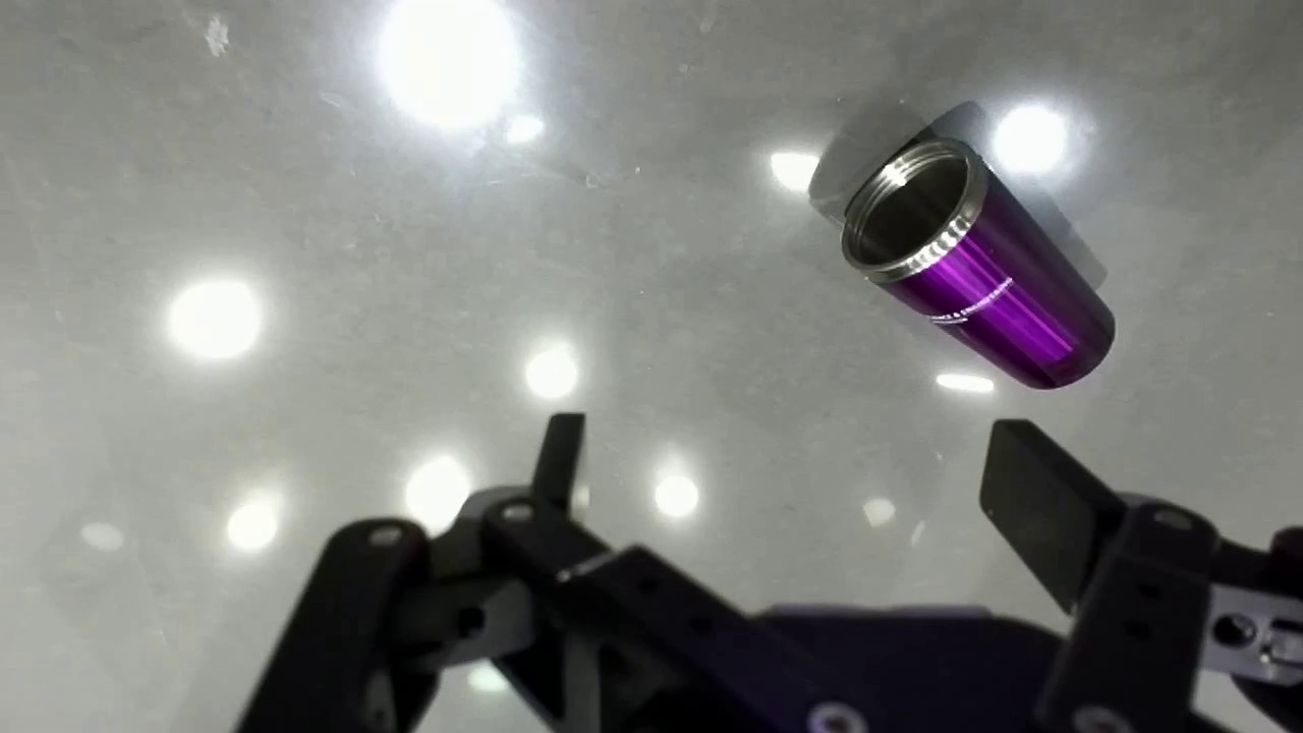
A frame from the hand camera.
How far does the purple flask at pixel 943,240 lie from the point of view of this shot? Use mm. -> around 369 mm
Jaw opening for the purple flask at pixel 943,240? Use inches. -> around 2.9 in
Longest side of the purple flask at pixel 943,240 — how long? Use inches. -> around 6.8 in
